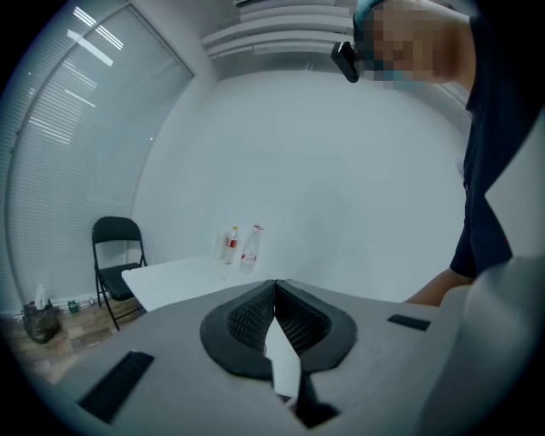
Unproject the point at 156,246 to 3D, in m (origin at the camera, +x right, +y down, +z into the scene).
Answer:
(-1.126, 0.281, 0.965)

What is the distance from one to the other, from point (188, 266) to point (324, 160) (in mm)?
1007

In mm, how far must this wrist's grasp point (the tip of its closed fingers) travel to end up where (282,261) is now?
680

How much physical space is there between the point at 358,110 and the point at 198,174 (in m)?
1.401

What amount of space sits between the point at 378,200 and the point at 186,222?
1.376m

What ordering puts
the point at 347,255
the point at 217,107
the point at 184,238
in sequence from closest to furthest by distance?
the point at 347,255 < the point at 184,238 < the point at 217,107

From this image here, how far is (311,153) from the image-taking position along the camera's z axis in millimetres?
776

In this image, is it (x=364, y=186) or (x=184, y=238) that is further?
(x=184, y=238)

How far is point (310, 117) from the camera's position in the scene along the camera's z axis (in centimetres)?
80.5

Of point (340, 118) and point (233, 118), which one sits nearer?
point (340, 118)

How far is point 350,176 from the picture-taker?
0.709 metres

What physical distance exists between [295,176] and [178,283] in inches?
32.71

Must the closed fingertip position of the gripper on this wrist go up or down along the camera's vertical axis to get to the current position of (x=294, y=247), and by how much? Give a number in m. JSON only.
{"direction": "down", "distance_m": 0.126}

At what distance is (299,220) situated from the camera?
755 mm

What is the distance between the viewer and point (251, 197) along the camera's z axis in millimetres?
832

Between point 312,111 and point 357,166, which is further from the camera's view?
point 312,111

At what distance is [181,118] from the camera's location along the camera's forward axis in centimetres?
98.0

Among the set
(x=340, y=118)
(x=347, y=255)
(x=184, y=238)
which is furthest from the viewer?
(x=184, y=238)

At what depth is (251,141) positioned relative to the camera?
34.76 inches

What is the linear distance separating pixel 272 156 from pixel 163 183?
44.05 inches

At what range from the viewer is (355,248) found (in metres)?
0.666

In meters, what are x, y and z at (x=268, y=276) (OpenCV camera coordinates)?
(-0.030, 0.366, 0.753)

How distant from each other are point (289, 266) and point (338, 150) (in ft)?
2.653

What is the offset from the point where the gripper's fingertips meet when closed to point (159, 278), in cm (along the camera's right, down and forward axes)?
(-46.6, 19.5, 27.7)

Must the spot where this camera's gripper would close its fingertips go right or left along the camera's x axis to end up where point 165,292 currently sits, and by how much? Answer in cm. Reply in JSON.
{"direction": "left", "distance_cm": 39.1}

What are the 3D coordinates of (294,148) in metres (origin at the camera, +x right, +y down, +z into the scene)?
(0.141, -0.468, 0.805)

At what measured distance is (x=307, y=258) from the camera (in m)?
0.723
